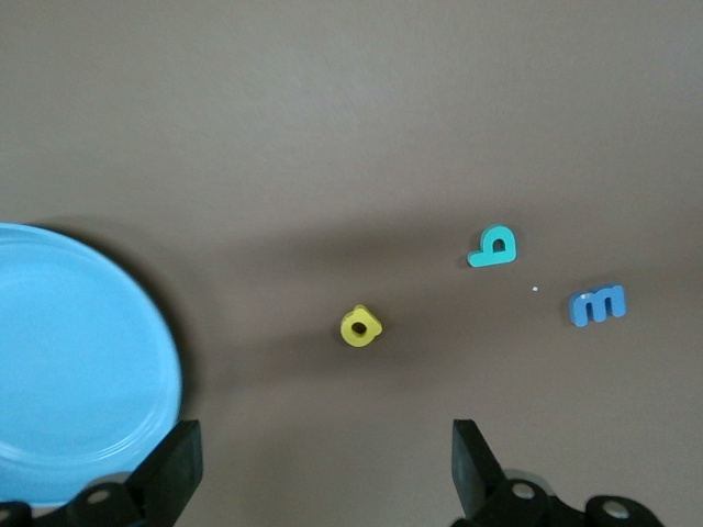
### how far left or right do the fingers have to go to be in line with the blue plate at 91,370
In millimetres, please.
left: 172

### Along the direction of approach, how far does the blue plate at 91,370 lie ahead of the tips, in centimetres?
12.6

